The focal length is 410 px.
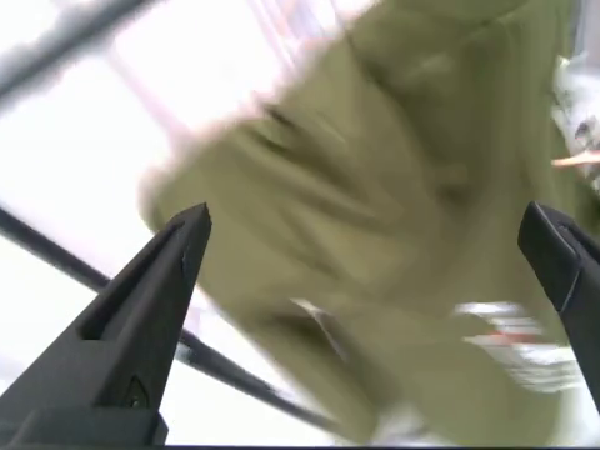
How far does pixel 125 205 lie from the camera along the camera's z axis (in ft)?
3.855

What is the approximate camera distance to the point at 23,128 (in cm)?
96.7

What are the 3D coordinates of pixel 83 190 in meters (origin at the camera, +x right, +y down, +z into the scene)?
(-0.564, -0.090, 1.104)

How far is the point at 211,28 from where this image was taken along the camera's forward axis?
3.467 ft

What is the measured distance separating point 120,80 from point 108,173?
246 millimetres

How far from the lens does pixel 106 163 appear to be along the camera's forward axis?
109.6 centimetres

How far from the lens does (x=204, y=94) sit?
1.137 m

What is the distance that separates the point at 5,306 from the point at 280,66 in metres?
0.987

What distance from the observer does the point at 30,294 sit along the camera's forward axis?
1138 mm

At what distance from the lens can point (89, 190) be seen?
111.0 cm

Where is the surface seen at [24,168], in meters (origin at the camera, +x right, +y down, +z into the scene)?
(-0.651, -0.135, 1.009)

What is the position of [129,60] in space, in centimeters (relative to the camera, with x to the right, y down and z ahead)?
(-40.8, -39.7, 100.8)

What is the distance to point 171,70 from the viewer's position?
1.066 metres

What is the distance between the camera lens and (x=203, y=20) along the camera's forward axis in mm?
1037

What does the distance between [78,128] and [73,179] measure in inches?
5.34

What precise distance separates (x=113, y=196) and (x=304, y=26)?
2.356ft
